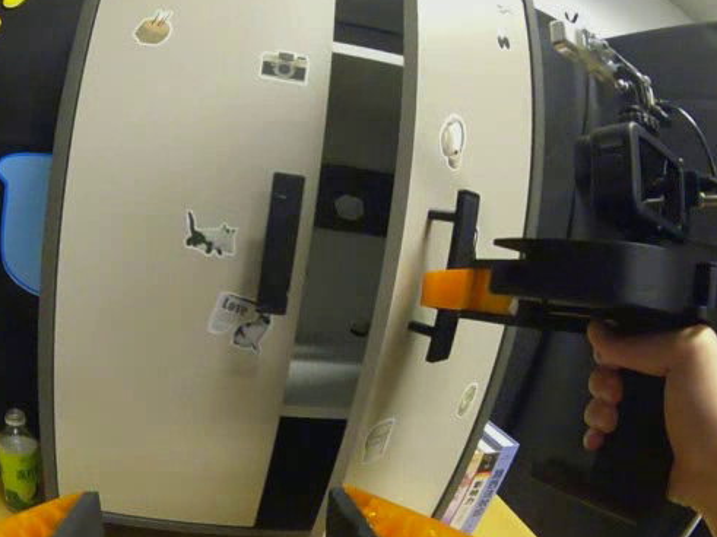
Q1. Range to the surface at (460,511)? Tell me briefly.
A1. Somewhere near 643 mm.

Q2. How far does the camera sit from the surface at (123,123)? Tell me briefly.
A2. About 389 mm from the camera.

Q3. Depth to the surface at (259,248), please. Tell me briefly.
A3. Roughly 447 mm from the viewpoint.

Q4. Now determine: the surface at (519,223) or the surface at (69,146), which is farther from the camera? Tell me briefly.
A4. the surface at (519,223)

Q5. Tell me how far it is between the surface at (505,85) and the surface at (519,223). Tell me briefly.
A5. 168 mm

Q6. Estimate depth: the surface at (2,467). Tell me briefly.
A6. 478 mm or so.

